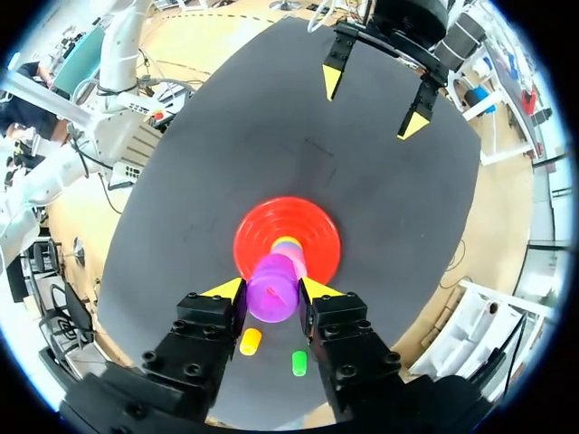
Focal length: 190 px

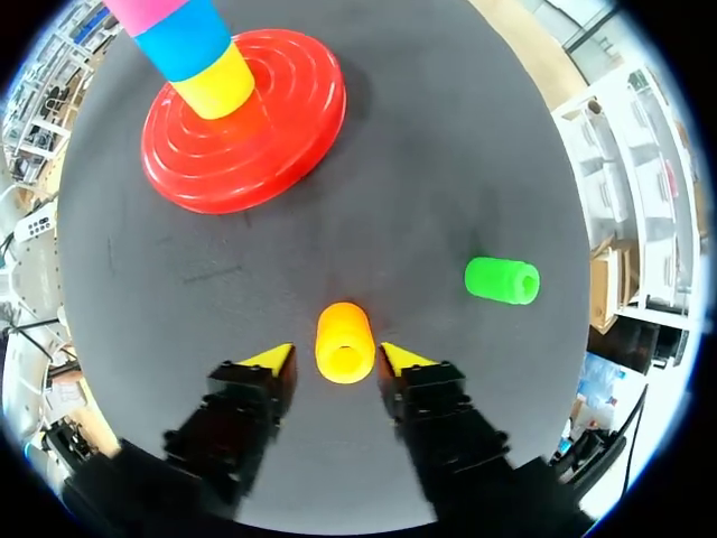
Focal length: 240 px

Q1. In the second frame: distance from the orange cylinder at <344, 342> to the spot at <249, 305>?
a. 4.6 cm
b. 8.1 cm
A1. b. 8.1 cm

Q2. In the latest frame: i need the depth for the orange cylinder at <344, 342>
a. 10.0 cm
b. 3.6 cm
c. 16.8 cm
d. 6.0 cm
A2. a. 10.0 cm

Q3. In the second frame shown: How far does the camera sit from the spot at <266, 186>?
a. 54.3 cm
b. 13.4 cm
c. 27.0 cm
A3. b. 13.4 cm

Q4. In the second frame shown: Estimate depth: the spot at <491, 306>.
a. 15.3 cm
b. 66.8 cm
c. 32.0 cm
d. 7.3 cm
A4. a. 15.3 cm

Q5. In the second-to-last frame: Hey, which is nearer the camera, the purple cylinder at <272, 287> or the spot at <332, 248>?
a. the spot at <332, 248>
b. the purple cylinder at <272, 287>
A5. b. the purple cylinder at <272, 287>

